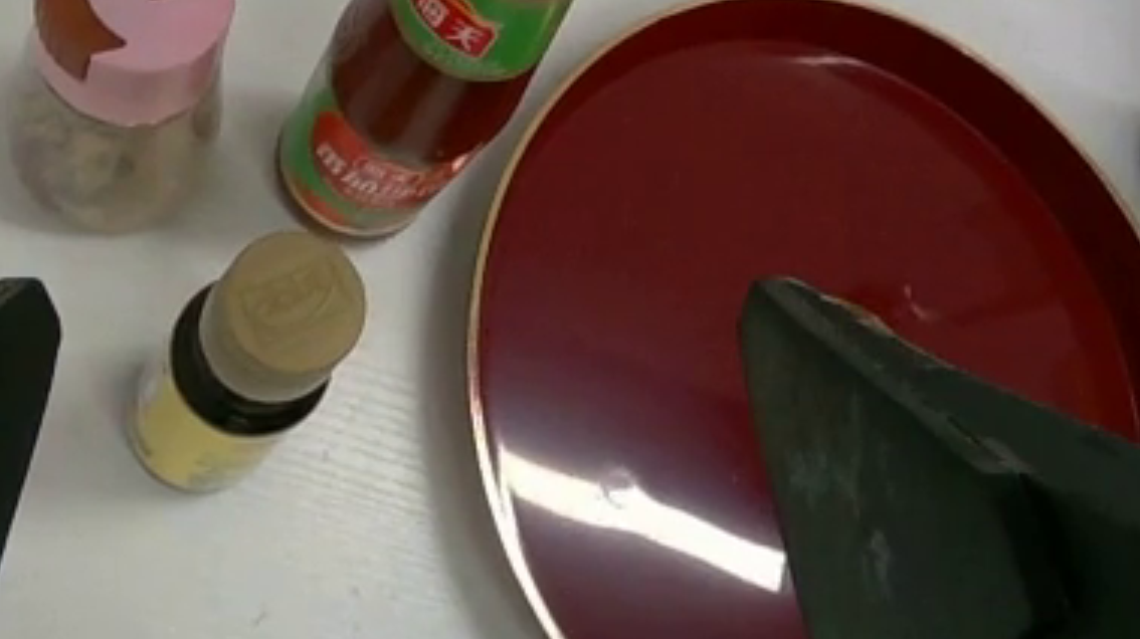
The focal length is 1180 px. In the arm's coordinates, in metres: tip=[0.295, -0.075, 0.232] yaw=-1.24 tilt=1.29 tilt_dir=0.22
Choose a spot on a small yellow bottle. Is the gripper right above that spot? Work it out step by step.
Small yellow bottle: pixel (245, 363)
Spot straight below the gripper: (164, 506)
Offset right in the image ≈ -0.004 m
Offset up in the image ≈ 0.011 m
Image right, in the arm's axes = (cos(yaw), sin(yaw)) = (cos(-1.24), sin(-1.24)) = (0.325, -0.946)
Image up, in the arm's axes = (-sin(yaw), cos(yaw)) = (0.946, 0.325)
Move = offset right × image right + offset up × image up = -0.004 × (0.325, -0.946) + 0.011 × (0.946, 0.325) = (0.009, 0.007) m
Goal = tip + move = (0.295, -0.075) + (0.009, 0.007) = (0.304, -0.068) m
Length of the move = √(0.009² + 0.007²) = 0.011 m
Lined up (within 0.02 m)? 0.011 < 0.02, so yes
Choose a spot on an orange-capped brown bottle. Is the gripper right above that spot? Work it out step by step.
Orange-capped brown bottle: pixel (459, 25)
Spot straight below the gripper: (164, 506)
Offset right in the image ≈ 0.039 m
Offset up in the image ≈ 0.088 m
Image right, in the arm's axes = (cos(yaw), sin(yaw)) = (cos(-1.24), sin(-1.24)) = (0.325, -0.946)
Image up, in the arm's axes = (-sin(yaw), cos(yaw)) = (0.946, 0.325)
Move = offset right × image right + offset up × image up = 0.039 × (0.325, -0.946) + 0.088 × (0.946, 0.325) = (0.096, -0.008) m
Goal = tip + move = (0.295, -0.075) + (0.096, -0.008) = (0.391, -0.083) m
Length of the move = √(0.096² + (-0.008)²) = 0.096 m
Lined up (within 0.02 m)? 0.096 ≥ 0.02, so no
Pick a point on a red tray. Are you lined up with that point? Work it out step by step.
Red tray: pixel (695, 251)
Spot straight below the gripper: (164, 506)
Offset right in the image ≈ 0.180 m
Offset up in the image ≈ 0.094 m
Image right, in the arm's axes = (cos(yaw), sin(yaw)) = (cos(-1.24), sin(-1.24)) = (0.325, -0.946)
Image up, in the arm's axes = (-sin(yaw), cos(yaw)) = (0.946, 0.325)
Move = offset right × image right + offset up × image up = 0.180 × (0.325, -0.946) + 0.094 × (0.946, 0.325) = (0.147, -0.140) m
Goal = tip + move = (0.295, -0.075) + (0.147, -0.140) = (0.442, -0.215) m
Length of the move = √(0.147² + (-0.140)²) = 0.203 m
Lined up (within 0.02 m)? 0.203 ≥ 0.02, so no
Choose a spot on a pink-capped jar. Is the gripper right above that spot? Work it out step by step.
Pink-capped jar: pixel (125, 61)
Spot straight below the gripper: (164, 506)
Offset right in the image ≈ -0.030 m
Offset up in the image ≈ 0.086 m
Image right, in the arm's axes = (cos(yaw), sin(yaw)) = (cos(-1.24), sin(-1.24)) = (0.325, -0.946)
Image up, in the arm's axes = (-sin(yaw), cos(yaw)) = (0.946, 0.325)
Move = offset right × image right + offset up × image up = -0.030 × (0.325, -0.946) + 0.086 × (0.946, 0.325) = (0.072, 0.056) m
Goal = tip + move = (0.295, -0.075) + (0.072, 0.056) = (0.367, -0.019) m
Length of the move = √(0.072² + 0.056²) = 0.091 m
Lined up (within 0.02 m)? 0.091 ≥ 0.02, so no
